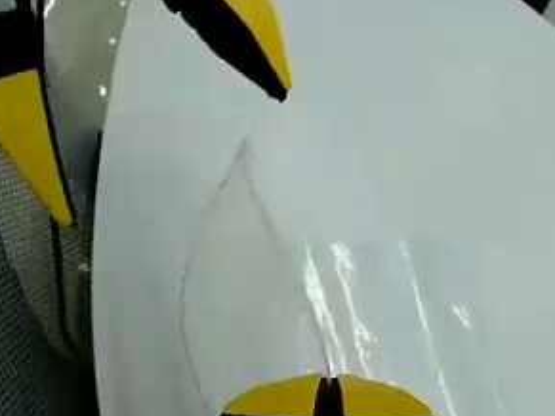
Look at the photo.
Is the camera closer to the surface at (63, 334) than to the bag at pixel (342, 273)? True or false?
true
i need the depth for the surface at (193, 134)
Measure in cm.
30.2 cm, roughly.
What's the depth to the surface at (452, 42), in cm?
About 56.5 cm from the camera.
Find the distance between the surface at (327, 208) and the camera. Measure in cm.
Looks like 28.4 cm.
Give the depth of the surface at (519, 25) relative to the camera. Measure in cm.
I'd say 80.2 cm.
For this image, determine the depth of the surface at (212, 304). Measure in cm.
Approximately 22.1 cm.
